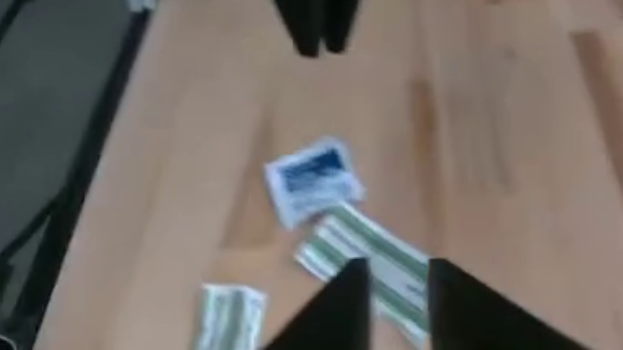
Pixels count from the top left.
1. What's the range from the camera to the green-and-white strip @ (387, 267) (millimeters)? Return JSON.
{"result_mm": 267}
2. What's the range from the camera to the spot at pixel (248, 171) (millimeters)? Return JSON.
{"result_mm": 332}
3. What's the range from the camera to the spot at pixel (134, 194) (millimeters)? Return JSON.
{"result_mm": 348}
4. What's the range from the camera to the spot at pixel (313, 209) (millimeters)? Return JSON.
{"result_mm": 301}
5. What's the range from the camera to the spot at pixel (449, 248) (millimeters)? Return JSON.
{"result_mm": 264}
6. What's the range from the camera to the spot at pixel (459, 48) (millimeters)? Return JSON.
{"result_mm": 344}
